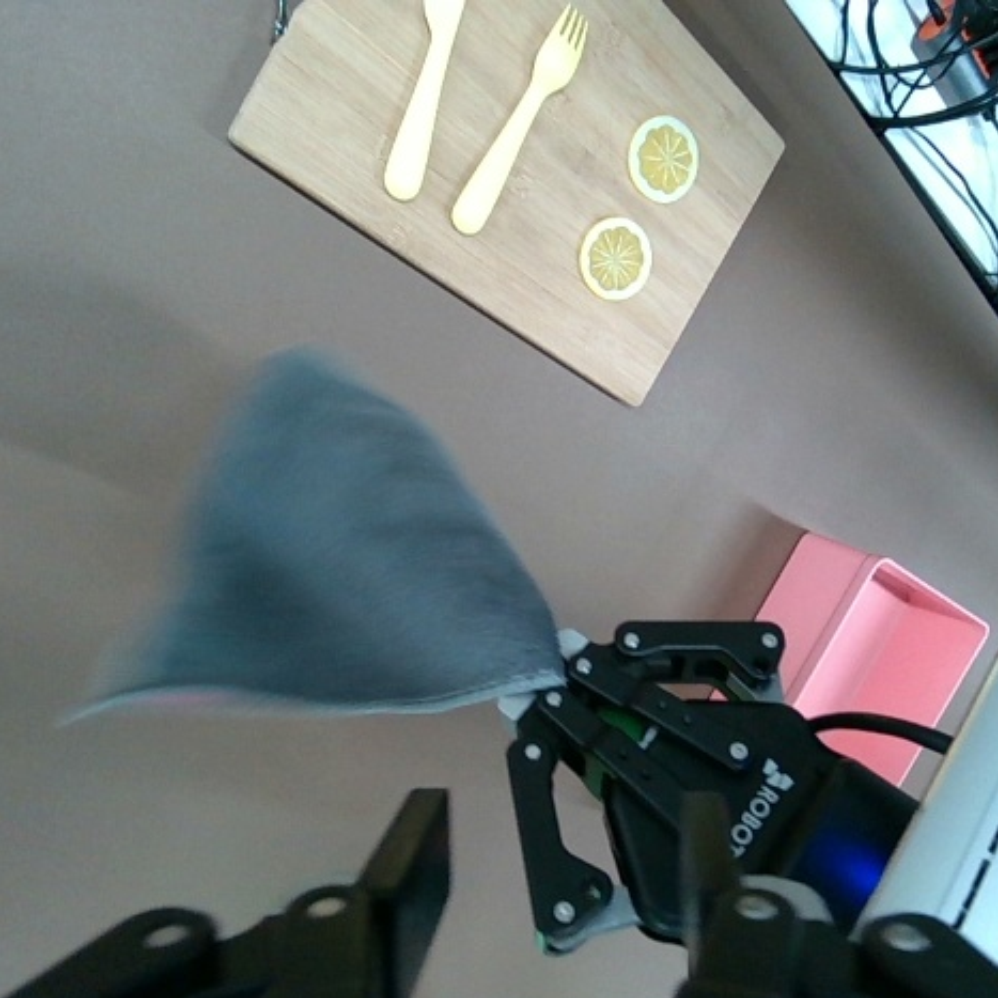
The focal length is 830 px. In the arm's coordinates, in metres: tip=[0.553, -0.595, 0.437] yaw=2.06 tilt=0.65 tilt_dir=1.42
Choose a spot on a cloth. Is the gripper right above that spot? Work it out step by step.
Cloth: pixel (334, 556)
Spot straight below the gripper: (366, 561)
Offset right in the picture ≈ -0.007 m
Offset up in the picture ≈ -0.003 m
Picture right, in the arm's axes = (cos(yaw), sin(yaw)) = (cos(2.06), sin(2.06)) = (-0.470, 0.883)
Picture up, in the arm's axes = (-sin(yaw), cos(yaw)) = (-0.883, -0.470)
Move = offset right * picture right + offset up * picture up = -0.007 * (-0.470, 0.883) + (-0.003) * (-0.883, -0.470) = (0.006, -0.005) m
New position = tip + move = (0.553, -0.595) + (0.006, -0.005) = (0.559, -0.600) m
Length of the move = sqrt(0.006^2 + (-0.005)^2) = 0.008 m
Lined up (within 0.02 m)? 0.008 < 0.02, so yes
